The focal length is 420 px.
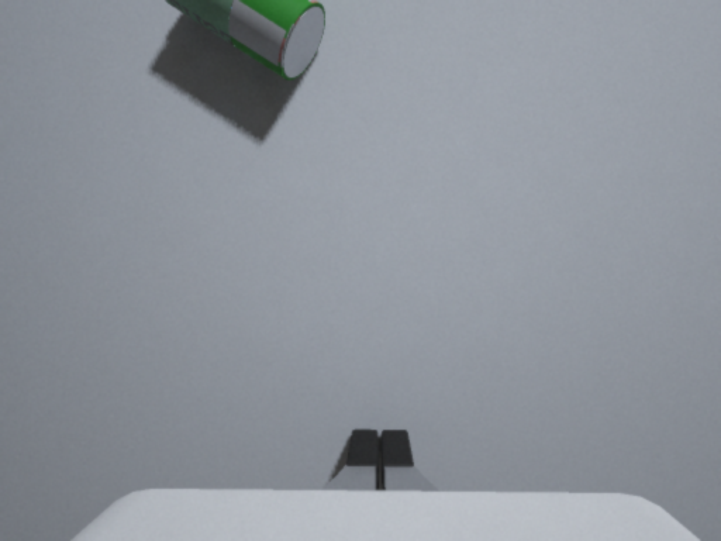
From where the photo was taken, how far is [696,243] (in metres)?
0.15

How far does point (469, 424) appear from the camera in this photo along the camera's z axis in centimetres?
14.9

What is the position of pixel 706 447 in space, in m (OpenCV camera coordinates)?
(0.120, 0.062, 0.145)

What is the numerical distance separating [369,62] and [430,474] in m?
0.15

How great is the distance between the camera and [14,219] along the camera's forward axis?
0.519 ft

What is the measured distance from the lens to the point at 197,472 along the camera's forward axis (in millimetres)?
154

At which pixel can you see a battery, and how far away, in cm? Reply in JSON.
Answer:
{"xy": [264, 28], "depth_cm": 12.9}

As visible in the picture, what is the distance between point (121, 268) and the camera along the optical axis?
6.13 inches

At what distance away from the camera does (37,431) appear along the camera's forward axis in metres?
0.16

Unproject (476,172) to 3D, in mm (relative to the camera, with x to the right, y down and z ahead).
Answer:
(42, -35, 150)

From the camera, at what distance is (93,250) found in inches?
6.16

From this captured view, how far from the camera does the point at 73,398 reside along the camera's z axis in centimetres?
15.6

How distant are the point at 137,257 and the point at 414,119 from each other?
115mm
